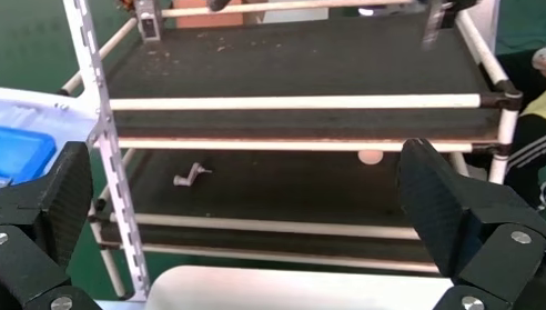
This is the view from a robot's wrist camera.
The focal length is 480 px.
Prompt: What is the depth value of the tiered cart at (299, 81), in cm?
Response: 129.5 centimetres

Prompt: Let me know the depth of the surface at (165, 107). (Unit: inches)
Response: 44.6 inches

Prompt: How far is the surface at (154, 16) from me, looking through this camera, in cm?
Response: 159.3 centimetres

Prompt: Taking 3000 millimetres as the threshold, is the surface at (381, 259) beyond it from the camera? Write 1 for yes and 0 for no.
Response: 0

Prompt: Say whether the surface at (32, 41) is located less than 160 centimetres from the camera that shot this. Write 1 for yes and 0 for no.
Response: 0

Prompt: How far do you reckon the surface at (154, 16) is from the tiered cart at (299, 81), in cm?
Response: 62.2 centimetres

